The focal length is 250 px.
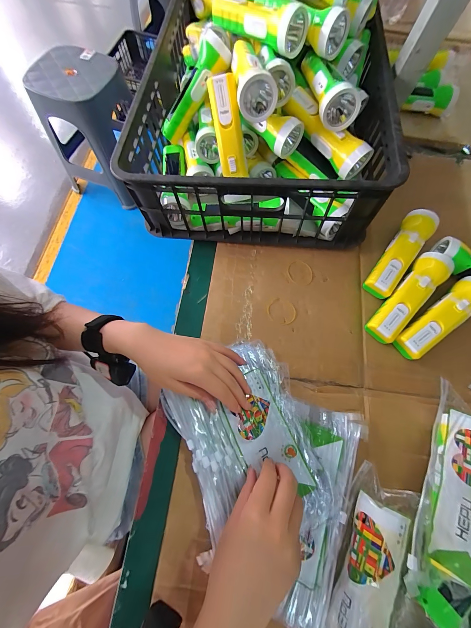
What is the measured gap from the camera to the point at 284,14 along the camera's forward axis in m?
0.350

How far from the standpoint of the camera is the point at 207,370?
30.4 centimetres

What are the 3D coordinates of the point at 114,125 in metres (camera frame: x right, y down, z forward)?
(-0.695, -1.087, 1.412)

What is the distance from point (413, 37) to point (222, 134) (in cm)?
31.0

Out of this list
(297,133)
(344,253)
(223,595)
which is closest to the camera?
(223,595)

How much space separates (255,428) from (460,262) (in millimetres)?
420

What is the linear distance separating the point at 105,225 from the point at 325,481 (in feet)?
4.813

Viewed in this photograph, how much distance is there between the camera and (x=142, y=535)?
32.0 cm

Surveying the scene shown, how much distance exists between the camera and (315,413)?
35.9cm

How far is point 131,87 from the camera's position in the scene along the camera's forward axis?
1327mm

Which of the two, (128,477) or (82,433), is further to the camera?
(128,477)

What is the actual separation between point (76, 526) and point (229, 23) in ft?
2.483

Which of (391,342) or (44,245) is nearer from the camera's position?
(391,342)

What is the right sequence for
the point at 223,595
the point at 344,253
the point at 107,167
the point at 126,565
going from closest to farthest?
the point at 223,595, the point at 126,565, the point at 344,253, the point at 107,167

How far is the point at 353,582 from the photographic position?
0.883 ft

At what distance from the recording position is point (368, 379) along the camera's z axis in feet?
1.230

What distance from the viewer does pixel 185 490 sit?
32.6 cm

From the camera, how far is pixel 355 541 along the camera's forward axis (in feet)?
0.933

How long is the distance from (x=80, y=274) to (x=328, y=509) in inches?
53.08

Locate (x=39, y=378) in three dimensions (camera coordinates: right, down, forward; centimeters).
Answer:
(-22.7, 7.5, 28.9)

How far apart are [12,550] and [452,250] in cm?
66.3

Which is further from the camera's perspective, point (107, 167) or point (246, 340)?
point (107, 167)

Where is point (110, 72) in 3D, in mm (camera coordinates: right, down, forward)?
(-531, -1032, 1042)
